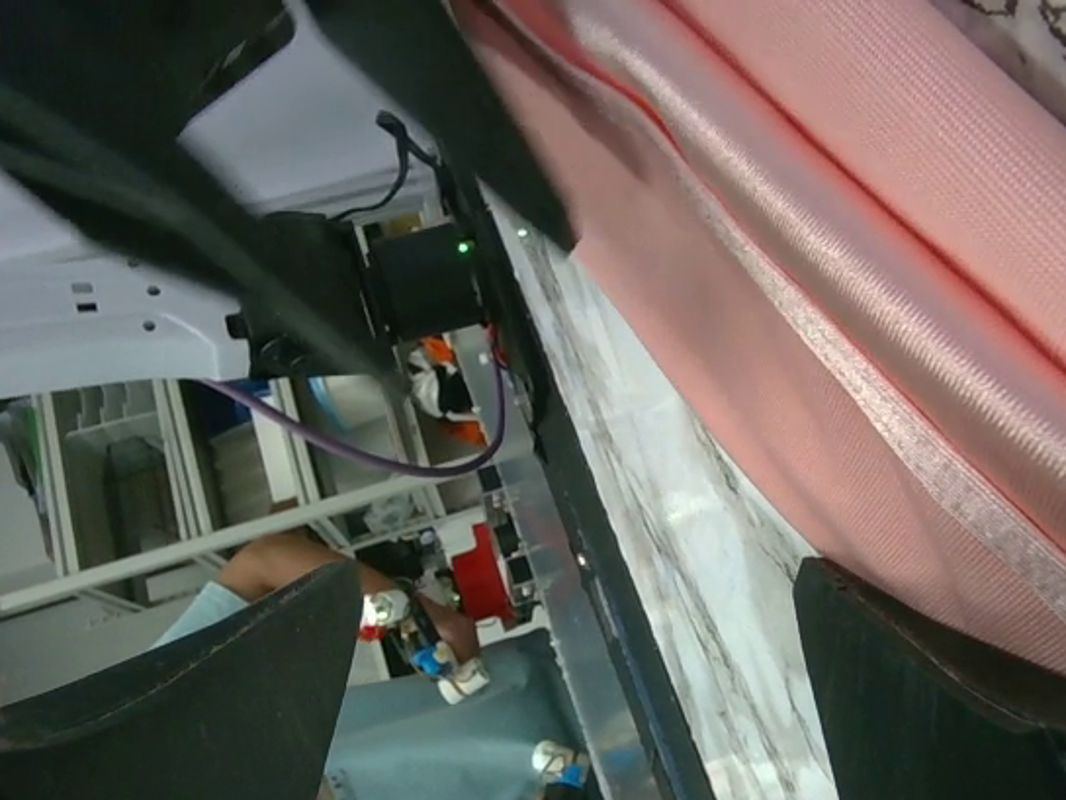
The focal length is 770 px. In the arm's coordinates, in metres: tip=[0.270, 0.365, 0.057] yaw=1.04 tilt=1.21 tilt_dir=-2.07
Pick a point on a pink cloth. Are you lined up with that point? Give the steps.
Pink cloth: pixel (826, 210)
Spot straight below the gripper: (767, 510)
Error right in the image ≈ 0.003 m
Error up in the image ≈ 0.072 m
Image right, in the arm's axes = (cos(yaw), sin(yaw)) = (cos(1.04), sin(1.04)) = (0.506, 0.862)
Image up, in the arm's axes = (-sin(yaw), cos(yaw)) = (-0.862, 0.506)
Move = error right × image right + error up × image up = 0.003 × (0.506, 0.862) + 0.072 × (-0.862, 0.506) = (-0.061, 0.039) m
Goal = tip + move = (0.270, 0.365) + (-0.061, 0.039) = (0.209, 0.404) m
Length of the move = √((-0.061)² + 0.039²) = 0.072 m
Lined up (within 0.02 m)? 0.072 ≥ 0.02, so no
